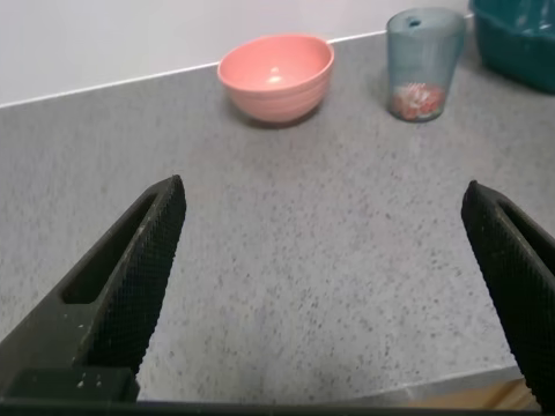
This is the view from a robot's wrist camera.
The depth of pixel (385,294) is 12 inches.
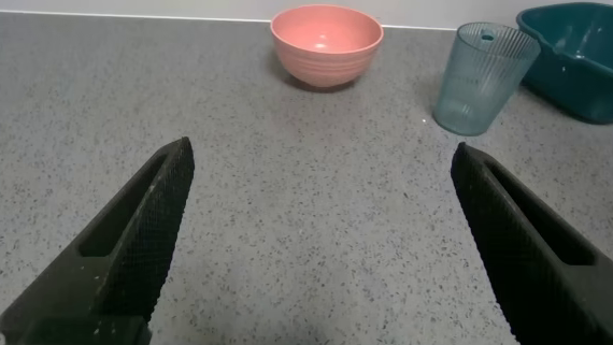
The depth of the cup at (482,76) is 15 inches.
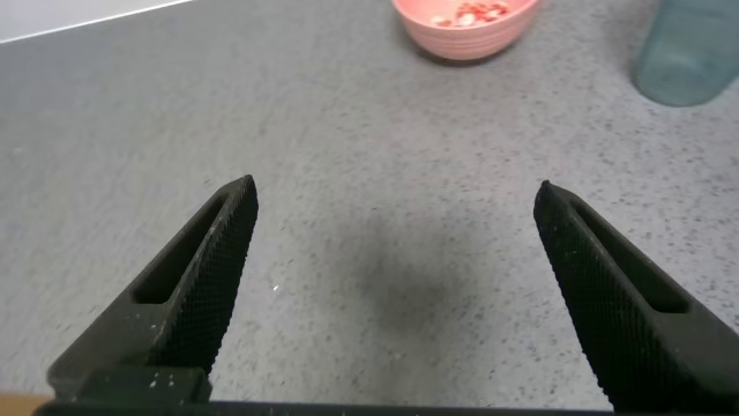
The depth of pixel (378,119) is 16 inches.
